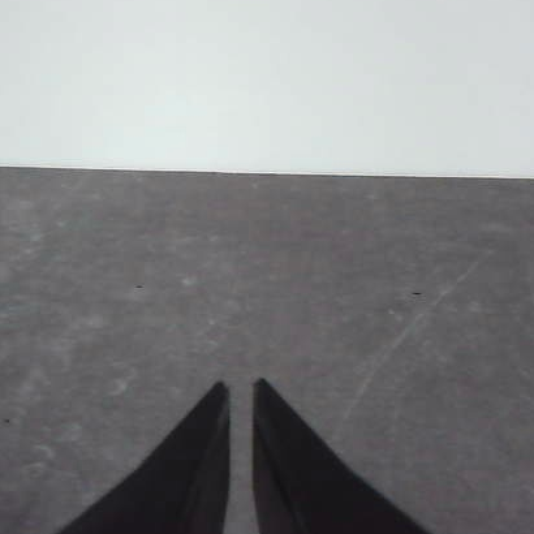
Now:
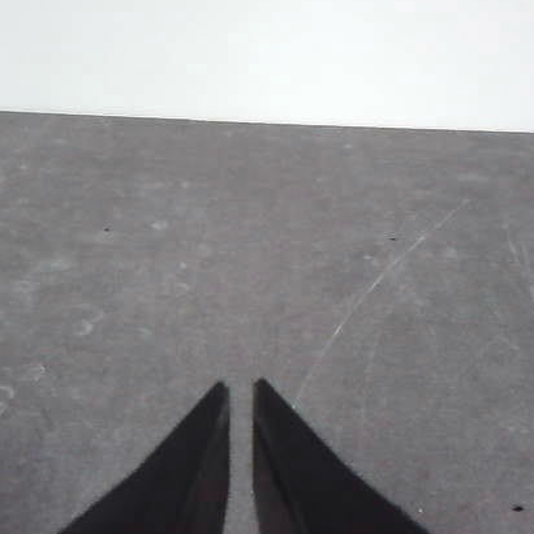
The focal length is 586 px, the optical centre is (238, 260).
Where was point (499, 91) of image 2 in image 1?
[520, 140]
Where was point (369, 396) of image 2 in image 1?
[393, 458]
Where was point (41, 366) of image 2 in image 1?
[77, 426]
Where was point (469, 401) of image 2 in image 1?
[493, 463]
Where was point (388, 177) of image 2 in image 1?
[411, 228]
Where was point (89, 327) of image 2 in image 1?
[122, 386]
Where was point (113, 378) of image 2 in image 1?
[146, 438]
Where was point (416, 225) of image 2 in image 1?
[439, 279]
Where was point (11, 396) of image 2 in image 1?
[49, 457]
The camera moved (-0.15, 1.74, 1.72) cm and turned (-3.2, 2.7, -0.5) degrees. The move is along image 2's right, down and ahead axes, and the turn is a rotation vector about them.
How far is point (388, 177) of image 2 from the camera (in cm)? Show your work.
In image 1: (411, 228)
Lens distortion: small
With the camera's turn undone = (411, 228) rotated by (3.2, -2.7, 0.5) degrees = (382, 197)
Parallax in y = 197 - 177 = 20 px
Pixels from centre = 197 - 260 = -63 px
Depth = (focal length * move down - pixels from centre * move ahead) / parallax = (586 * 1.74 - (-63) * 1.72) / 20 = (1019.64 - (-108.36)) / 20 = 1128 / 20 = 56.4 cm
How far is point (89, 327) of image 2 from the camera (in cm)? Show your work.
In image 1: (122, 386)
Lens distortion: small
With the camera's turn undone = (122, 386) rotated by (3.2, -2.7, 0.5) degrees = (93, 352)
Parallax in y = 352 - 327 = 25 px
Pixels from centre = 352 - 260 = 92 px
Depth = (focal length * move down - pixels from centre * move ahead) / parallax = (586 * 1.74 - 92 * 1.72) / 25 = (1019.64 - 158.24) / 25 = 861.4 / 25 = 34.5 cm
